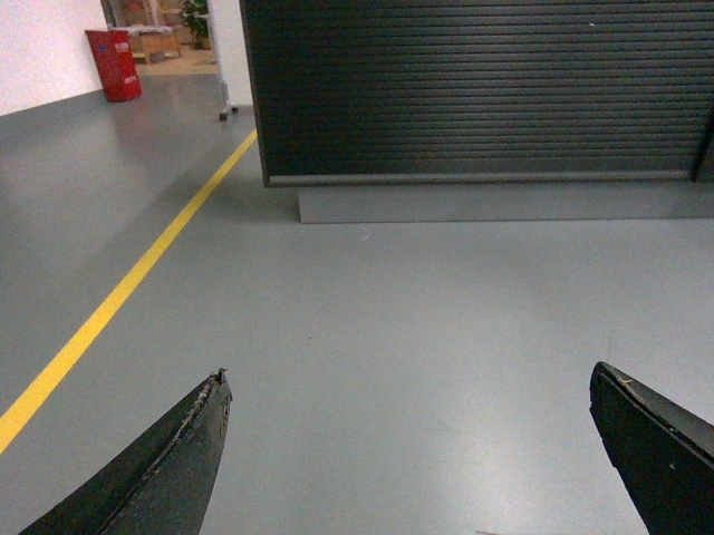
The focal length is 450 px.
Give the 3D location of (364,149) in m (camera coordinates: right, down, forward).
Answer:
(-0.014, -0.384, 1.361)

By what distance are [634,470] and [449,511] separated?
2.230ft

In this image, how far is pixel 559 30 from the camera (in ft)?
3.957

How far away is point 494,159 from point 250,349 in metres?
0.913

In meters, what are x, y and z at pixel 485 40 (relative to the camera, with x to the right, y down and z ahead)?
(0.317, -0.644, 1.218)

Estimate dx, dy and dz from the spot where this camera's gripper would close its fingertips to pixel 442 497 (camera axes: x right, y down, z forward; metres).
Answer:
(0.106, 0.324, 0.597)

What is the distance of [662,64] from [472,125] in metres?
0.537

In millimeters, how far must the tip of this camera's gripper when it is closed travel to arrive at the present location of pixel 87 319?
1207

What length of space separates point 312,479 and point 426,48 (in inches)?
43.73

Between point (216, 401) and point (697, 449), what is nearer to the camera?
point (697, 449)

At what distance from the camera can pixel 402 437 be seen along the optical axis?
2.605ft

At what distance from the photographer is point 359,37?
3.986 feet

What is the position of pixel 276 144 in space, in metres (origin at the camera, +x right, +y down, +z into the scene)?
(-0.281, -0.401, 1.357)

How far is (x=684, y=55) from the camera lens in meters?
1.236

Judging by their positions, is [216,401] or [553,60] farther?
[553,60]

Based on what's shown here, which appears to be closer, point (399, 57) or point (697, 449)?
point (697, 449)

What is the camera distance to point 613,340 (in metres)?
1.015

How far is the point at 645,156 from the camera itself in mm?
1374

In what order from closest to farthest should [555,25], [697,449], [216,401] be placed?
[697,449] → [216,401] → [555,25]

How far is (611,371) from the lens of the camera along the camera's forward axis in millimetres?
93

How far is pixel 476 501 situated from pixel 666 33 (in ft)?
4.254

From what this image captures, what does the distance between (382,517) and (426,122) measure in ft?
3.470

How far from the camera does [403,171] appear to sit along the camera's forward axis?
139.1 centimetres

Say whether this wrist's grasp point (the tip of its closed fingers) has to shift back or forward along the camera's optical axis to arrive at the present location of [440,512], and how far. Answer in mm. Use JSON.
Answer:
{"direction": "forward", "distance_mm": 578}

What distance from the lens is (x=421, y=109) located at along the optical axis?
51.43 inches

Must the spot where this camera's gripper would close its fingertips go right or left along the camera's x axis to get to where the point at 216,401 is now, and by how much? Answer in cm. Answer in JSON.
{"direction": "left", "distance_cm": 4.0}

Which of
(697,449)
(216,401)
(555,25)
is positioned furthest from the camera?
(555,25)
